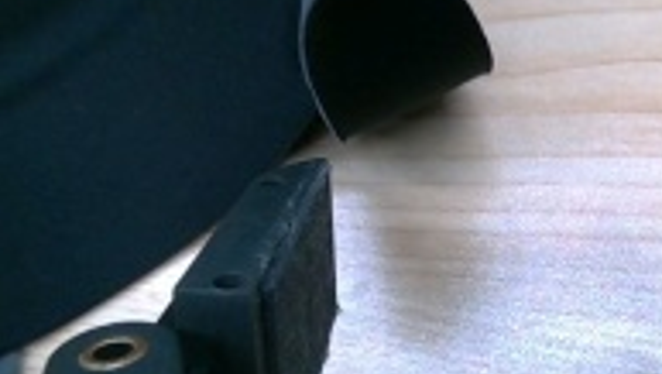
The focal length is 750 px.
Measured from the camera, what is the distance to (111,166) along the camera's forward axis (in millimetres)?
167

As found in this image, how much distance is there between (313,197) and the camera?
9.4 cm

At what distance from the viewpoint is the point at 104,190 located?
0.164 meters

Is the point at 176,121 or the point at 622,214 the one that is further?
the point at 176,121

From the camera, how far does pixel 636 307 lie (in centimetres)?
12.6

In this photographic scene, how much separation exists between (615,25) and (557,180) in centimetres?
4.3

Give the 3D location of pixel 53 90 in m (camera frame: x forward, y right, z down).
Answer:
(0.182, -0.062, -0.022)

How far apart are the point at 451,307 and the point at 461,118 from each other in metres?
0.042

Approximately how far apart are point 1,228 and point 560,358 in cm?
11.5

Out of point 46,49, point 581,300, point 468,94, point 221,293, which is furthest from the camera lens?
point 46,49

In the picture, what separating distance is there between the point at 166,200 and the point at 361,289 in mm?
47

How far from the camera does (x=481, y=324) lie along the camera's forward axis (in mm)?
131

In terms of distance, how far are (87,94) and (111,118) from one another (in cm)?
1.0

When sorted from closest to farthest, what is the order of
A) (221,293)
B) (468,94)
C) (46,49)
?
(221,293) < (468,94) < (46,49)

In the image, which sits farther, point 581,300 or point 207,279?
point 581,300

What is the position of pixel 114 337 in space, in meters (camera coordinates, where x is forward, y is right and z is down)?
(0.072, -0.019, 0.014)

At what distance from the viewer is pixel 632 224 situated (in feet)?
0.440

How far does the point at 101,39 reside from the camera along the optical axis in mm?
189

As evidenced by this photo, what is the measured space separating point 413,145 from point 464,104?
0.048 feet

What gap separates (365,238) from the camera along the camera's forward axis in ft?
0.477

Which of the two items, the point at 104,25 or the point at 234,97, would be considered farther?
the point at 104,25

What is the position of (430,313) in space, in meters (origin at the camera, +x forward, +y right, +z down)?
(0.134, 0.018, 0.023)

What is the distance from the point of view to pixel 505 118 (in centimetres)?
15.2
